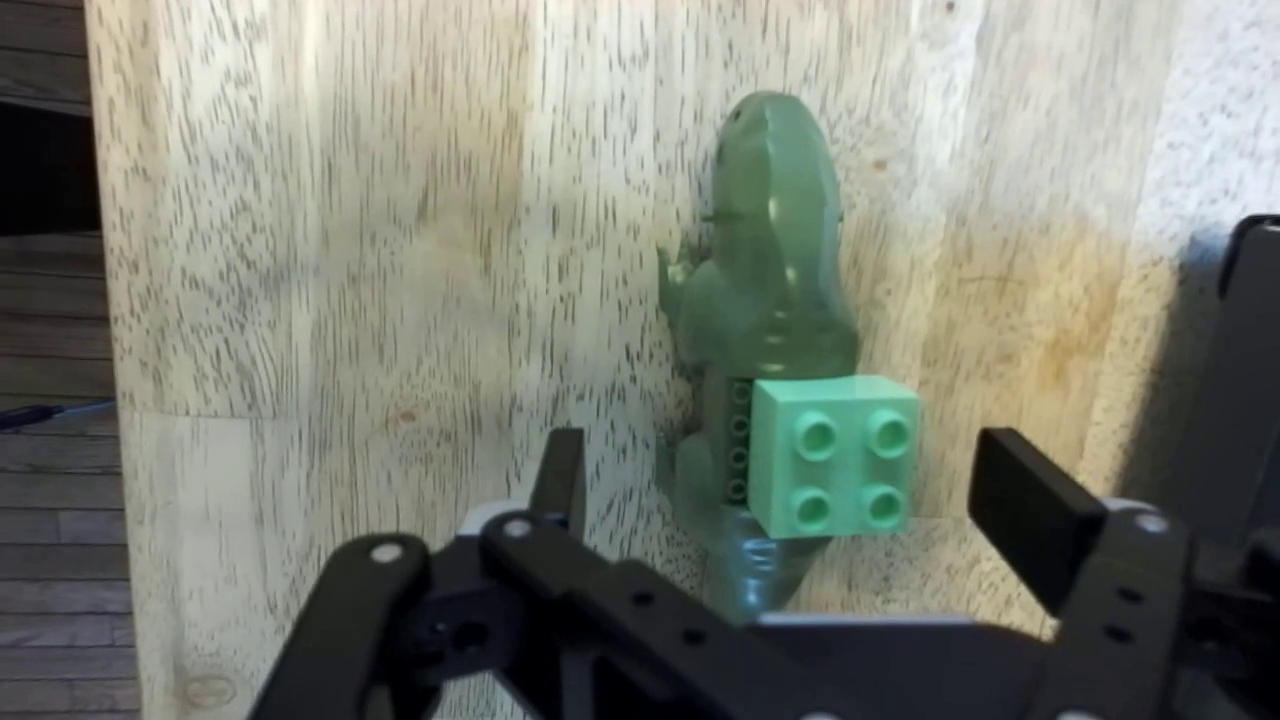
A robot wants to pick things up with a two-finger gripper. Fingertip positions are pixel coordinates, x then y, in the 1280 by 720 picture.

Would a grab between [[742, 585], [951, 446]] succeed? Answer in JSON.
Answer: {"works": false, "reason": "slips"}

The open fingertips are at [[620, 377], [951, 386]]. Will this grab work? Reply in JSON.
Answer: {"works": true}

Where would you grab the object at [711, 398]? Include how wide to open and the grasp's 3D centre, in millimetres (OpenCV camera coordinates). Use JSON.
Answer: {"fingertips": [[672, 378], [906, 378]], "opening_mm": 59, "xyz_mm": [36, 3, 177]}

